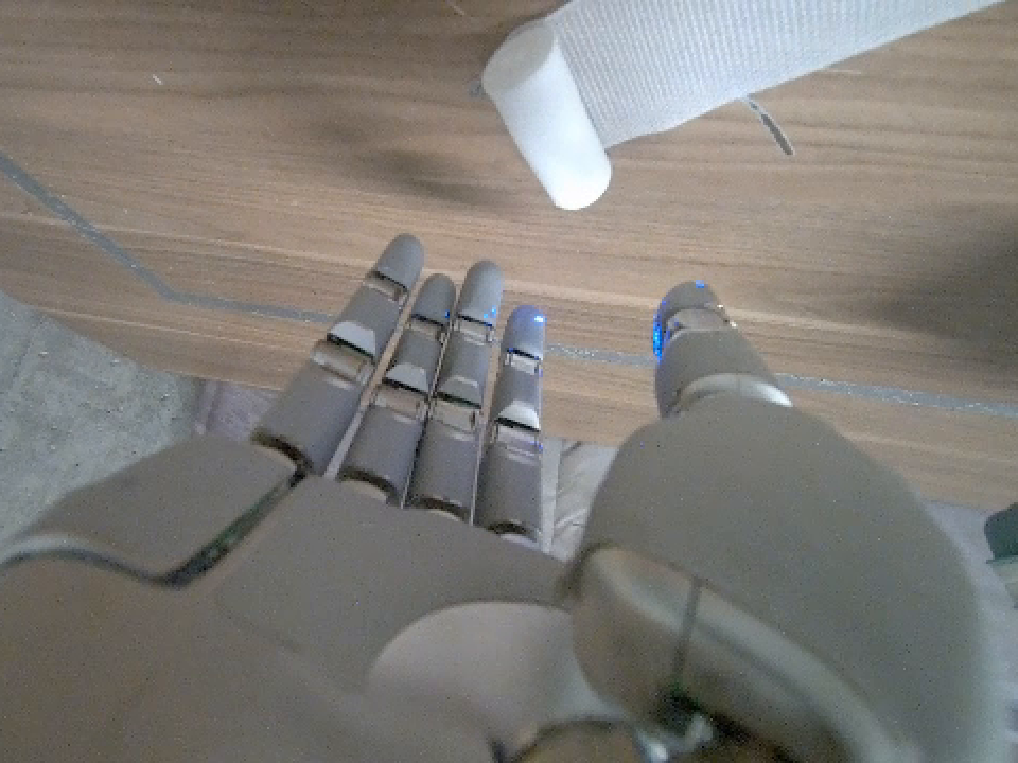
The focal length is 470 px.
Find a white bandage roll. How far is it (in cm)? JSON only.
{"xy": [531, 87], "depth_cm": 13.9}
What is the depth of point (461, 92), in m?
0.167
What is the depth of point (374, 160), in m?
0.206
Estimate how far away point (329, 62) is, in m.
0.166
